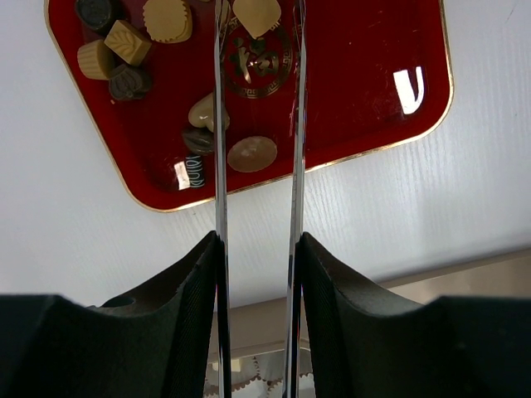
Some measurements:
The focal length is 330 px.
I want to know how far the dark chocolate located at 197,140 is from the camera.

23.8 centimetres.

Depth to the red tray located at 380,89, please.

22.9 centimetres.

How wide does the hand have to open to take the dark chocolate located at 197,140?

2.2 centimetres.

